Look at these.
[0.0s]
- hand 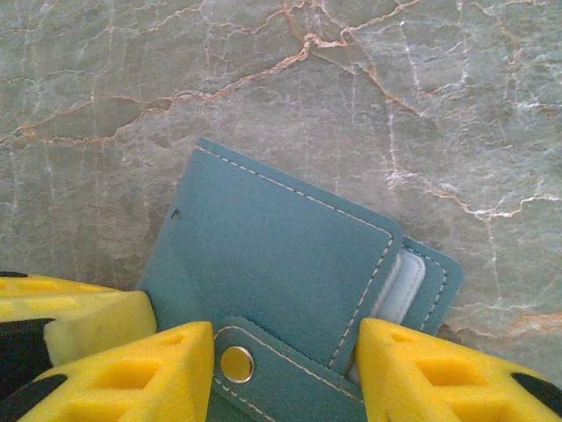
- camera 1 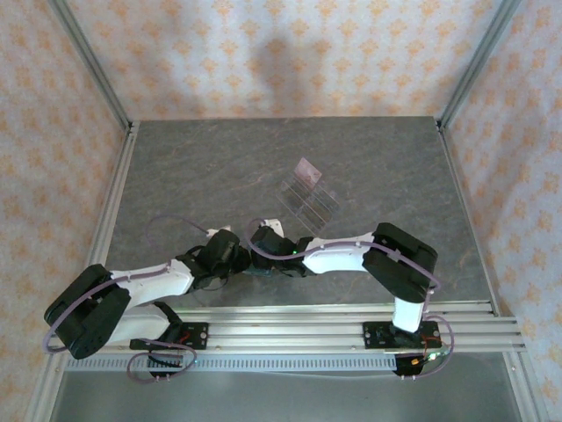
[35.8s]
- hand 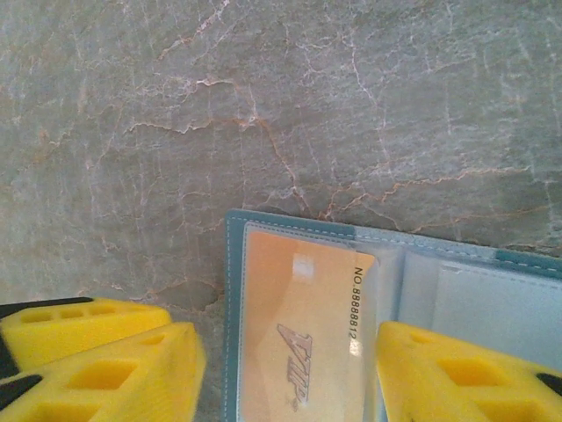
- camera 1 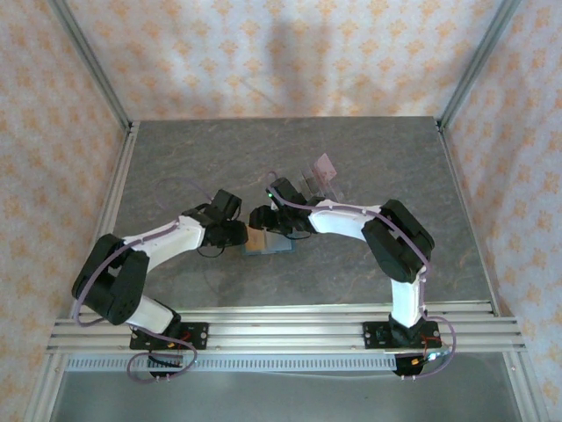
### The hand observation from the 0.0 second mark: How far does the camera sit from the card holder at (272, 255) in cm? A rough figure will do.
roughly 10 centimeters

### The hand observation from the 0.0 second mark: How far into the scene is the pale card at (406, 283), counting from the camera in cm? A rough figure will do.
roughly 9 centimeters

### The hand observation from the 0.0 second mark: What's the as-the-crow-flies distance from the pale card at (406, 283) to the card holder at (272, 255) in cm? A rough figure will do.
roughly 4 centimeters

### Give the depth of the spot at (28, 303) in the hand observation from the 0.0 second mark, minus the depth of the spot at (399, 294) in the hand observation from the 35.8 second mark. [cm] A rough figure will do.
-3 centimeters

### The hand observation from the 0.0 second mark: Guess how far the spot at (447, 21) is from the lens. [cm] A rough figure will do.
roughly 10 centimeters

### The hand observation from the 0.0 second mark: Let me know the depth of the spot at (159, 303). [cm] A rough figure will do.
roughly 11 centimeters

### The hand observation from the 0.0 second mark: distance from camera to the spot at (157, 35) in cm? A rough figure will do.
roughly 13 centimeters

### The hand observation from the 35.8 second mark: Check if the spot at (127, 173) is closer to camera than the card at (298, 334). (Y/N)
N

